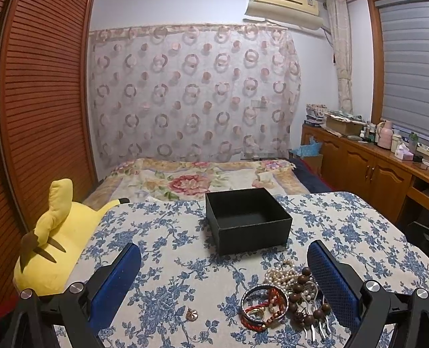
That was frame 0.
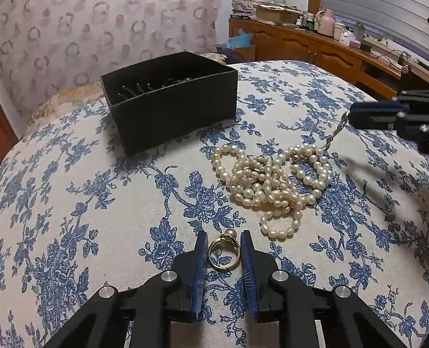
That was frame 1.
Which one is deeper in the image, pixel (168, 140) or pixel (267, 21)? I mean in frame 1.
pixel (267, 21)
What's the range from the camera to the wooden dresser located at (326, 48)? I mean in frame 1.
1.08 metres
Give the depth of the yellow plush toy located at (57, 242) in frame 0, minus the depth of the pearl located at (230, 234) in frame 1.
0.31 metres
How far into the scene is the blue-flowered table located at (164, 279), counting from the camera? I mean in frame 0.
0.27 metres
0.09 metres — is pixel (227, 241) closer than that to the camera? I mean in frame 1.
no
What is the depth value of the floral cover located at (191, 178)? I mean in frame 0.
1.33 metres
